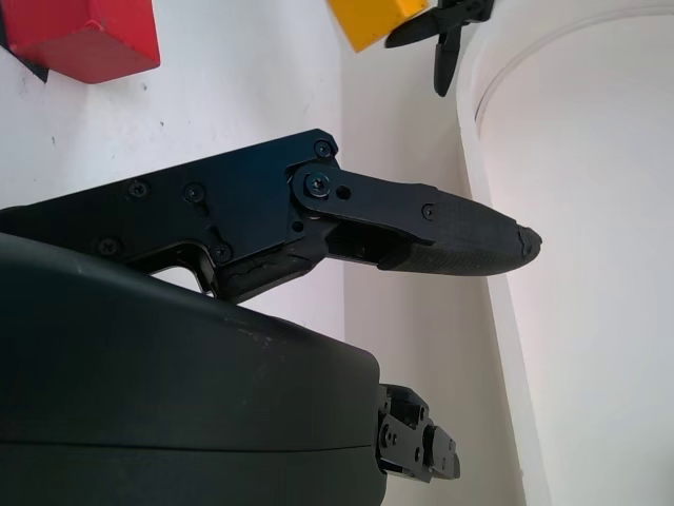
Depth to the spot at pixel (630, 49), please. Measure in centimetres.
Somewhere near 79.6 cm.

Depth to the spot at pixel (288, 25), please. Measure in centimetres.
Somewhere near 62.9 cm.

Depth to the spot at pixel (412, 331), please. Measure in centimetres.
Somewhere near 65.0 cm.

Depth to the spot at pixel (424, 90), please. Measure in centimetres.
Somewhere near 90.6 cm.

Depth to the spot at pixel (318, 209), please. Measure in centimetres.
Somewhere near 8.2 cm.

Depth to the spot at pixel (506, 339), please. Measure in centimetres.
Somewhere near 51.1 cm.

